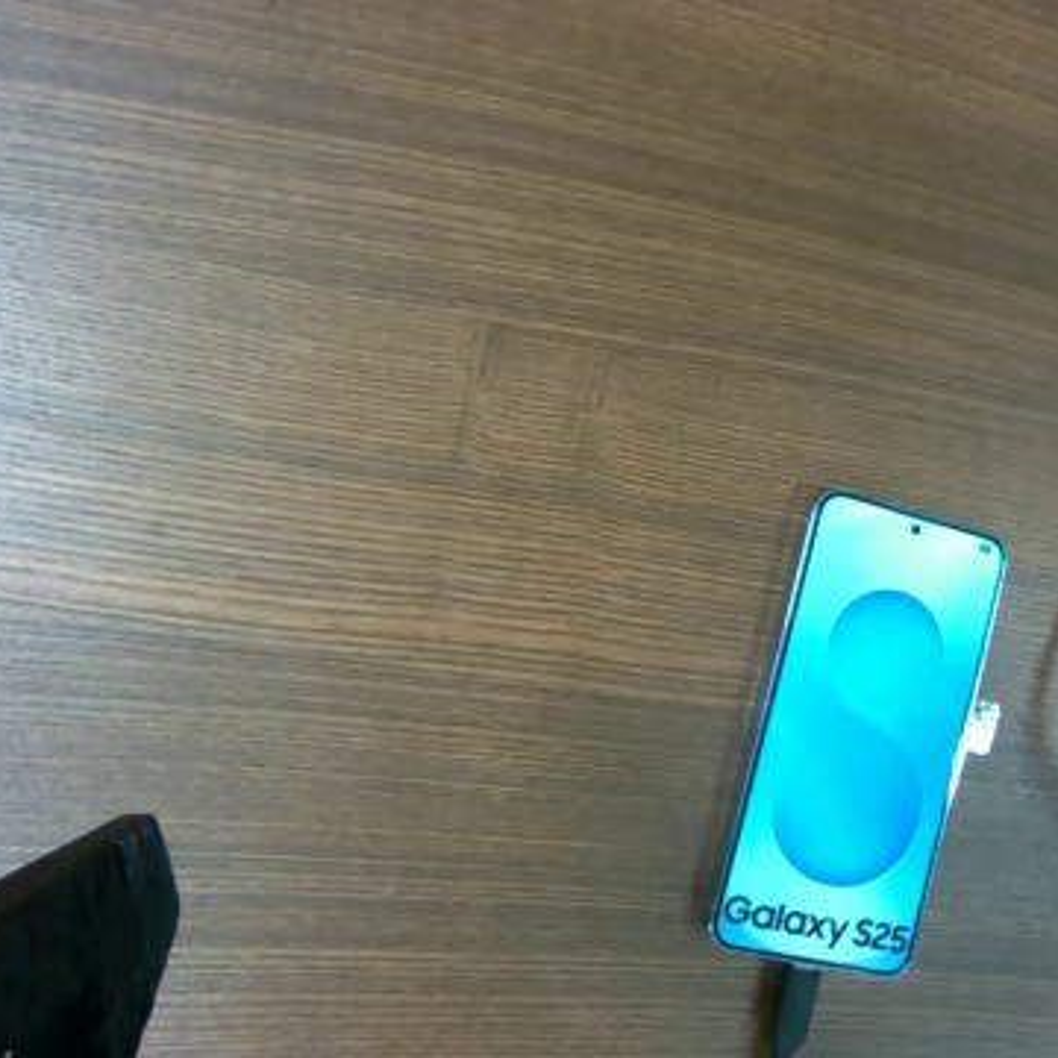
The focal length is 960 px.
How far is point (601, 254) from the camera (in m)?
0.289
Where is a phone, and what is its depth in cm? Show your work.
Location: (871, 686)
Edge pixels: (807, 961), (914, 516)
Size in the image = sqrt((914 - 807)**2 + (961 - 516)**2) = 458 px
Actual size ~ 14.4 cm
Depth = focal length * actual size / size in the image = 960 * 14.4 / 458 = 30.2 cm
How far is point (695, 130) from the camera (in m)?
0.297
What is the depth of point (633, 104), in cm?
29.2
